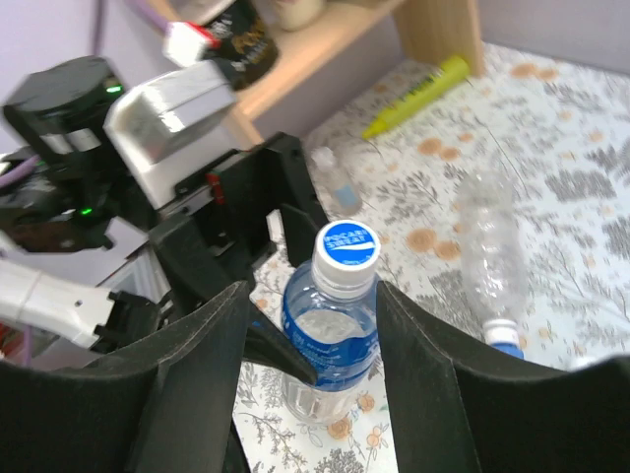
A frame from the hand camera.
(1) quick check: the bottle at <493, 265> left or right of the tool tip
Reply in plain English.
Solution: Relative to my fingers, the bottle at <493, 265> is on my right.
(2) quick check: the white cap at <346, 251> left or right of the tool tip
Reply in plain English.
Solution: Relative to my fingers, the white cap at <346, 251> is on my right.
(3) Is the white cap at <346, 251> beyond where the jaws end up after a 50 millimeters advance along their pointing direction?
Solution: No.
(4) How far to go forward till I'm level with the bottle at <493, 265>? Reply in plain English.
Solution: Looking down the gripper's axis, the fingertips are behind the bottle at <493, 265> by 15.5 centimeters.
